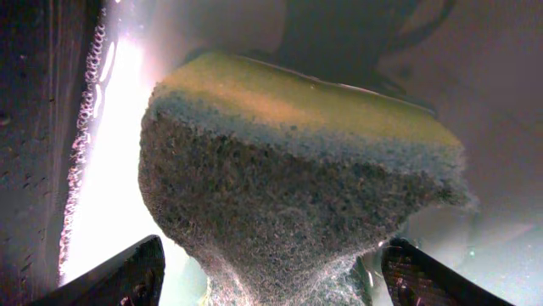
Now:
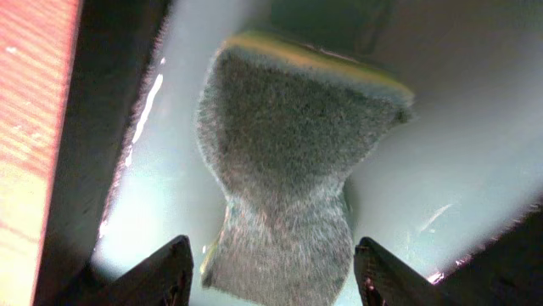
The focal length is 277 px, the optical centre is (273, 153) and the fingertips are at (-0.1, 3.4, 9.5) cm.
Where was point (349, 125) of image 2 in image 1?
[362, 208]
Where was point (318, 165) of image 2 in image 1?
[316, 258]
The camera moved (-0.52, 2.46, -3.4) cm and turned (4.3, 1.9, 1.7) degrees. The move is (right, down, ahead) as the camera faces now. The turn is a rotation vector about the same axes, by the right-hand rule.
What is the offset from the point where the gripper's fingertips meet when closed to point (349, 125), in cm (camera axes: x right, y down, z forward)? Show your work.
Same point in image 1: (362, 208)
Lens distortion: small
Corrected for the turn = (362, 208) rotated by (-4.3, -1.9, -1.7) degrees = (355, 227)
Disparity in y = 227 - 125 = 102 px
Pixels from centre = 227 - 153 = 74 px
Depth = (focal length * move down - pixels from centre * move ahead) / disparity = (277 * 2.46 - 74 * (-3.4)) / 102 = (681.42 - (-251.6)) / 102 = 933.02 / 102 = 9.1 cm
Right of the camera = (x - centre x) * depth / focal length = (349 - 273) * 9.1 / 277 = 2.5 cm
Down from the camera = (y - centre y) * depth / focal length = (125 - 153) * 9.1 / 277 = -0.9 cm
Offset = (right, down, depth) - fingertips = (2.5, -0.9, 9.1) - (-0.1, 3.4, 9.5) = (2.6, -4.3, -0.4) cm
Is that point where the fingertips would close? no
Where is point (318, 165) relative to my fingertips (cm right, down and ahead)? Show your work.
Same point in image 1: (316, 258)
Lens distortion: small
Corrected for the turn = (316, 258) rotated by (-4.3, -1.9, -1.7) degrees = (311, 281)
Disparity in y = 281 - 165 = 116 px
Pixels from centre = 281 - 153 = 128 px
Depth = (focal length * move down - pixels from centre * move ahead) / disparity = (277 * 2.46 - 128 * (-3.4)) / 116 = (681.42 - (-435.2)) / 116 = 1116.62 / 116 = 9.6 cm
Right of the camera = (x - centre x) * depth / focal length = (318 - 273) * 9.6 / 277 = 1.6 cm
Down from the camera = (y - centre y) * depth / focal length = (165 - 153) * 9.6 / 277 = 0.4 cm
Offset = (right, down, depth) - fingertips = (1.6, 0.4, 9.6) - (-0.1, 3.4, 9.5) = (1.7, -3.0, 0.1) cm
Is that point where the fingertips would close? no
